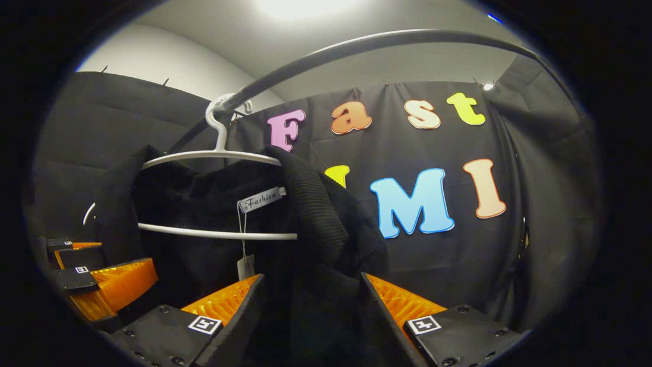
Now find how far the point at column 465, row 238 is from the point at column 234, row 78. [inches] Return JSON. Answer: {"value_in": 106.2}
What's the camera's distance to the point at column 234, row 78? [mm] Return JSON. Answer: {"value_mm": 1814}
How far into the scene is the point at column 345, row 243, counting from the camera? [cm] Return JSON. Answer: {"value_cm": 17.0}
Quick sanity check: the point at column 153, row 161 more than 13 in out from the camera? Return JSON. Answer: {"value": false}
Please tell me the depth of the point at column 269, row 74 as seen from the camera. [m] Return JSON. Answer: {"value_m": 0.168}
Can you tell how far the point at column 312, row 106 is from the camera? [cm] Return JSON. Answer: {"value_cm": 111.2}
